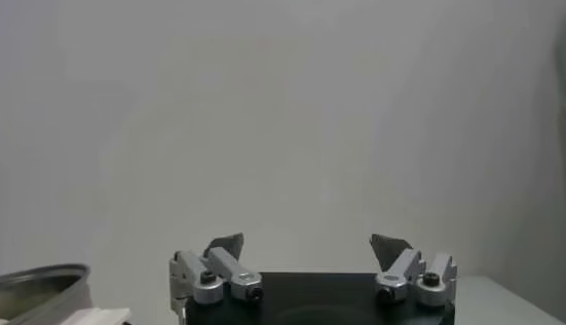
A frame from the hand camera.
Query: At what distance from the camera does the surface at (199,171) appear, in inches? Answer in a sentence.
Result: In this image, the depth of the surface at (199,171) is roughly 24.4in.
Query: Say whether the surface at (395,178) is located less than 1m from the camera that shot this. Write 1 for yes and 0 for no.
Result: 1
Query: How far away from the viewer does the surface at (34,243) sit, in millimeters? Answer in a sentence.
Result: In camera coordinates, the surface at (34,243) has a depth of 626mm.
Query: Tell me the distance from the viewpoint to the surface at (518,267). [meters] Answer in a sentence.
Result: The surface at (518,267) is at a depth of 0.623m.
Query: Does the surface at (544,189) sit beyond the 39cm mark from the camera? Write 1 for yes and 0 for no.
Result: 1
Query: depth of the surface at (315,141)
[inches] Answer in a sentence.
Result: The range from the camera to the surface at (315,141) is 24.2in.
